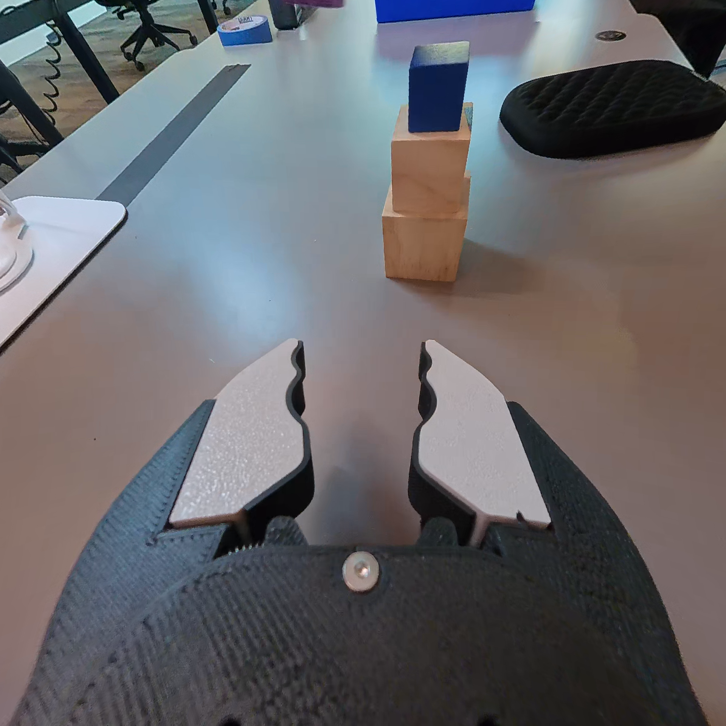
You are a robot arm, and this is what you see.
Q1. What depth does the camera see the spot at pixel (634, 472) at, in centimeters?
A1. 14.8

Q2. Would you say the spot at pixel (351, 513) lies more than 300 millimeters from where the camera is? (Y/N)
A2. N

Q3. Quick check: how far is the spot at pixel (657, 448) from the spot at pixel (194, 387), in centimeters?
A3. 26.3

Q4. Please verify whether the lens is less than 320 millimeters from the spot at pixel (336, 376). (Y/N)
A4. Y

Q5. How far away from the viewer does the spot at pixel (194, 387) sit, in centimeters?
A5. 19.8

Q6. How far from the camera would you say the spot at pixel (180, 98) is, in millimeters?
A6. 443

